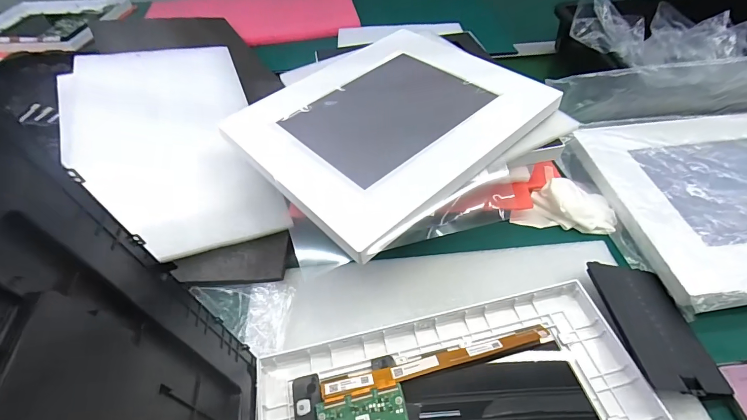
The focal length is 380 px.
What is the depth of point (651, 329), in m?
0.34
